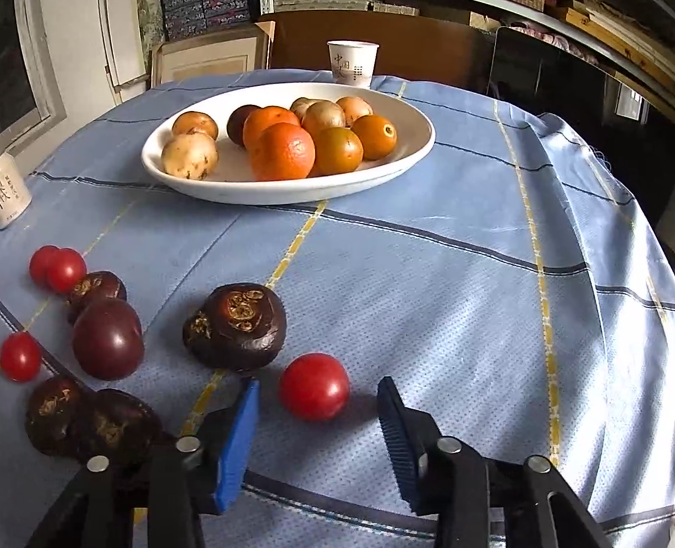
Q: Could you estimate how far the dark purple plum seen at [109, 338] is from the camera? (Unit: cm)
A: about 10.7 cm
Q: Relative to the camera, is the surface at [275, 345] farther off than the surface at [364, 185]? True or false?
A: false
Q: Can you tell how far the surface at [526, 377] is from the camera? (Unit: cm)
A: about 13.2 cm
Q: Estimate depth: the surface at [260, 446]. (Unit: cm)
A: about 11.0 cm
